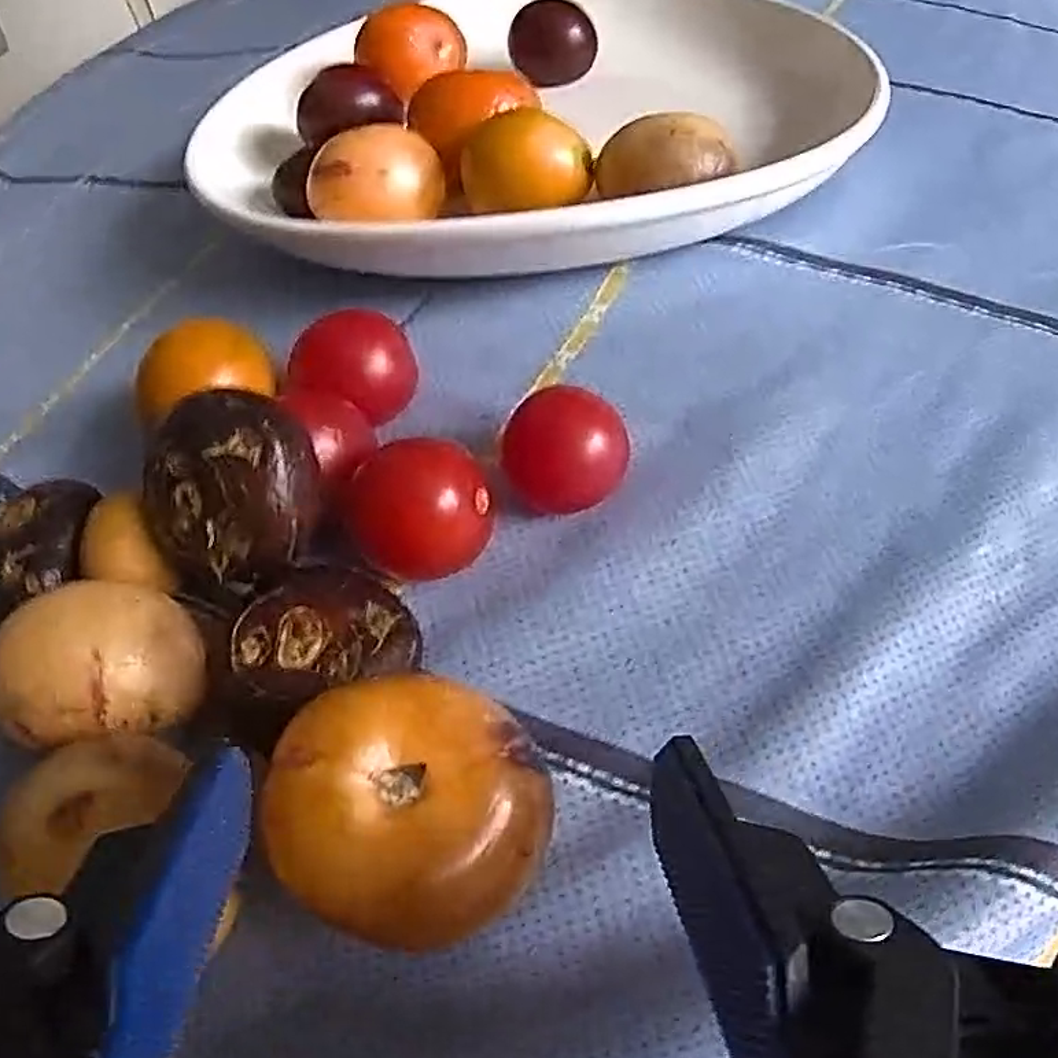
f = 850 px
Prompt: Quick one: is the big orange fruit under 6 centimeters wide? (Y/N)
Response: Y

